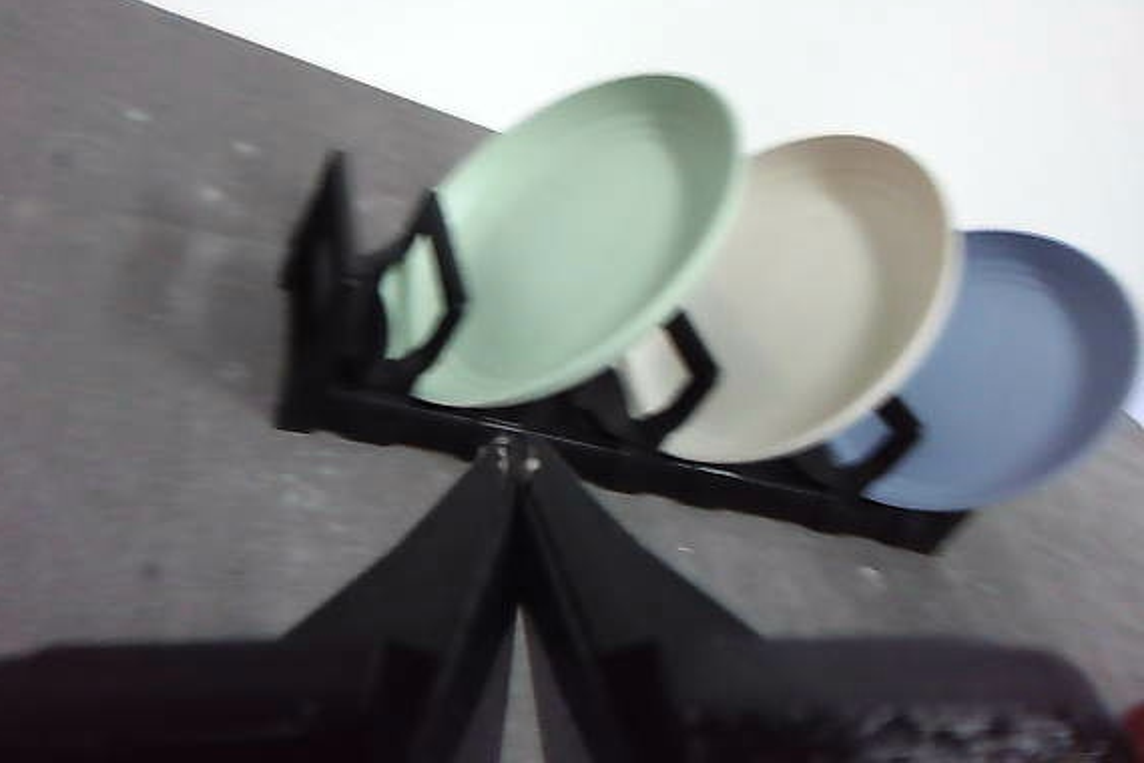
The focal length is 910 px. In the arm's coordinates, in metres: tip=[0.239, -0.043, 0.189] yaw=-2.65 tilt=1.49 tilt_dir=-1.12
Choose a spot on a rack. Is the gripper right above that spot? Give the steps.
Rack: at (542, 424)
Where the gripper would land: below the picture
Offset right in the picture ≈ 0.085 m
Offset up in the picture ≈ 0.267 m
Picture right, in the arm's axes = (cos(yaw), sin(yaw)) = (cos(-2.65), sin(-2.65)) = (-0.882, -0.472)
Picture up, in the arm's axes = (-sin(yaw), cos(yaw)) = (0.472, -0.882)
Move = offset right × picture right + offset up × picture up = 0.085 × (-0.882, -0.472) + 0.267 × (0.472, -0.882) = (0.051, -0.276) m
Target = tip + move = (0.239, -0.043) + (0.051, -0.276) = (0.290, -0.319) m
Length of the move = √(0.051² + (-0.276)²) = 0.281 m
Lined up (within 0.02 m)? 0.281 ≥ 0.02, so no
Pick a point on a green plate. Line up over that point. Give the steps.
Green plate: at (573, 243)
Where the gripper would land: below the picture
Offset right in the picture ≈ 0.065 m
Offset up in the picture ≈ 0.309 m
Picture right, in the arm's axes = (cos(yaw), sin(yaw)) = (cos(-2.65), sin(-2.65)) = (-0.882, -0.472)
Picture up, in the arm's axes = (-sin(yaw), cos(yaw)) = (0.472, -0.882)
Move = offset right × picture right + offset up × picture up = 0.065 × (-0.882, -0.472) + 0.309 × (0.472, -0.882) = (0.089, -0.303) m
Target = tip + move = (0.239, -0.043) + (0.089, -0.303) = (0.328, -0.346) m
Length of the move = √(0.089² + (-0.303)²) = 0.316 m
Lined up before the move (within 0.02 m)? 0.316 ≥ 0.02, so no
